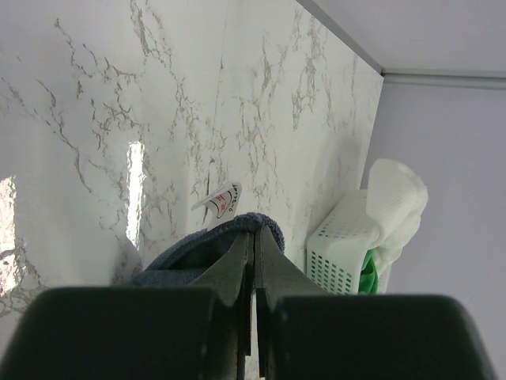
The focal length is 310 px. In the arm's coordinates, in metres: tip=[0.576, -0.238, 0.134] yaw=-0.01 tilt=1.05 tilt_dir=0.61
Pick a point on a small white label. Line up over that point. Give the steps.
Small white label: at (222, 201)
Where the gripper would land: (115, 184)
Error right in the image ≈ 0.107 m
Error up in the image ≈ -0.049 m
Image right, in the arm's axes = (cos(yaw), sin(yaw)) = (cos(-0.01), sin(-0.01)) = (1.000, -0.010)
Image up, in the arm's axes = (-sin(yaw), cos(yaw)) = (0.010, 1.000)
Move = error right × image right + error up × image up = 0.107 × (1.000, -0.010) + (-0.049) × (0.010, 1.000) = (0.107, -0.050) m
Goal = tip + move = (0.576, -0.238) + (0.107, -0.050) = (0.683, -0.288) m
Distance to move = √(0.107² + (-0.050)²) = 0.118 m
Lined up before moving (within 0.02 m)? 0.118 ≥ 0.02, so no
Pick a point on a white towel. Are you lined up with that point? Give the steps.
White towel: at (398, 195)
Where the gripper would land: (115, 184)
Error right in the image ≈ 0.353 m
Error up in the image ≈ -0.095 m
Image right, in the arm's axes = (cos(yaw), sin(yaw)) = (cos(-0.01), sin(-0.01)) = (1.000, -0.010)
Image up, in the arm's axes = (-sin(yaw), cos(yaw)) = (0.010, 1.000)
Move = error right × image right + error up × image up = 0.353 × (1.000, -0.010) + (-0.095) × (0.010, 1.000) = (0.352, -0.099) m
Goal = tip + move = (0.576, -0.238) + (0.352, -0.099) = (0.928, -0.337) m
Distance to move = √(0.352² + (-0.099)²) = 0.366 m
Lined up (within 0.02 m)? 0.366 ≥ 0.02, so no
